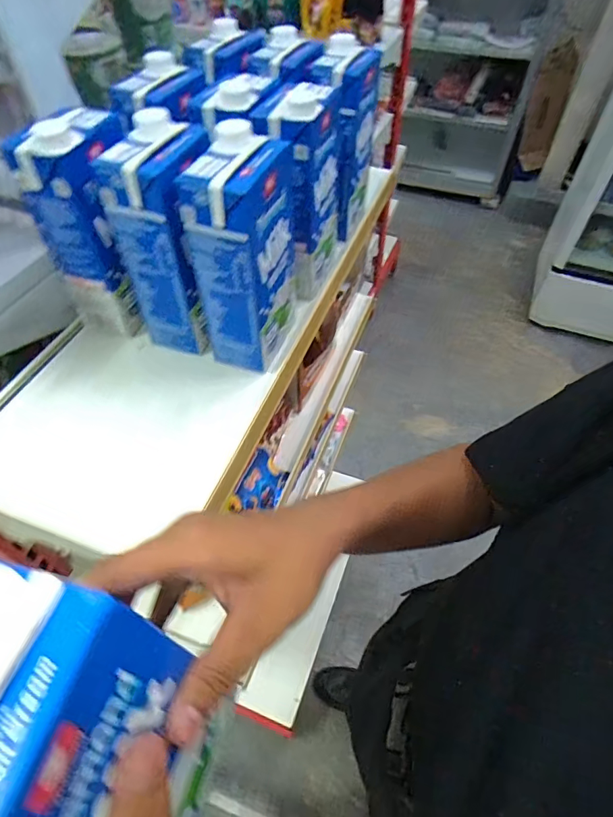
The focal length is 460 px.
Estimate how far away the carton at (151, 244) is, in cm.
44.1
